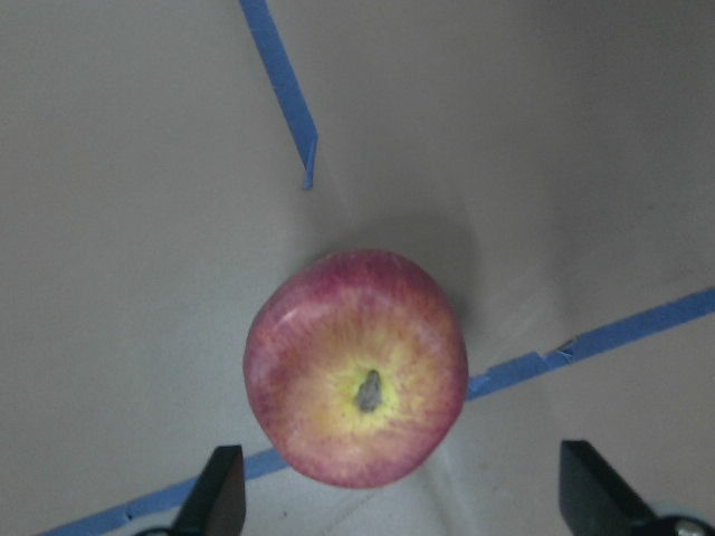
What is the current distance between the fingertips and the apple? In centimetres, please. 3.3 cm
